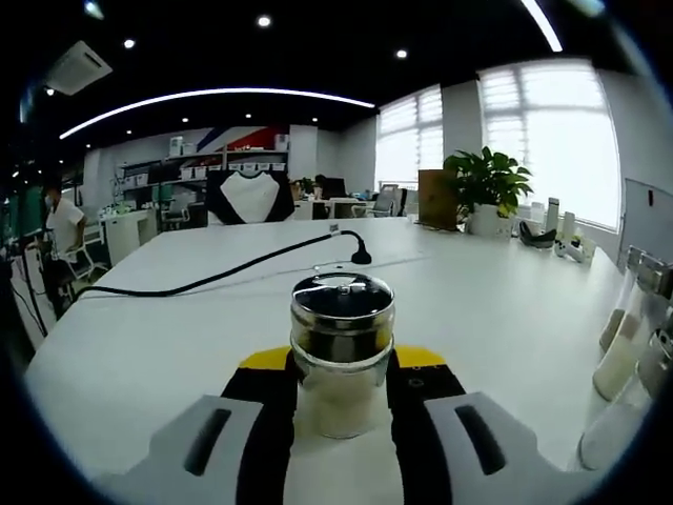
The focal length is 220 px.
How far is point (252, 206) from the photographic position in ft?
3.275

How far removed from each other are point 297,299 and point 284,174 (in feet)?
3.849

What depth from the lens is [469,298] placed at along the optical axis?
267 millimetres

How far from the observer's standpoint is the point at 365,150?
14.325 ft

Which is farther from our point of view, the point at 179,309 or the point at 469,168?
the point at 469,168

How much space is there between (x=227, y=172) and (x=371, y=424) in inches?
45.10

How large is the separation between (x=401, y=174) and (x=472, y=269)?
11.420ft

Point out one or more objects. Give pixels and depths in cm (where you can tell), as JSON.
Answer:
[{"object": "seasoning bottle", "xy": [341, 359], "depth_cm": 8.0}, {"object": "shiny metal lid", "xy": [341, 302], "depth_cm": 8.6}, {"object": "black cable", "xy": [225, 276]}, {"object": "potted plant", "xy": [484, 189], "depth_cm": 69.9}]

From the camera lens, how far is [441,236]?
698mm

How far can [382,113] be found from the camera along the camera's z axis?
373.6 centimetres

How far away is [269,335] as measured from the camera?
0.619 ft

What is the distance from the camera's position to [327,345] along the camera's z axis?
79 mm

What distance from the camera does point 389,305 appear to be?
0.284 feet

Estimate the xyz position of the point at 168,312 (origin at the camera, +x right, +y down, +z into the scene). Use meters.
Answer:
(-0.208, 0.074, 0.193)

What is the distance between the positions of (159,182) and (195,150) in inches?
71.19

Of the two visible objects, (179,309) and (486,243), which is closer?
(179,309)

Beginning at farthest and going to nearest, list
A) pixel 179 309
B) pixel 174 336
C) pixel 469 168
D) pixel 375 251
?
pixel 469 168 > pixel 375 251 > pixel 179 309 > pixel 174 336

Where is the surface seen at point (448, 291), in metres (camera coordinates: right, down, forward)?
(0.150, 0.060, 0.289)
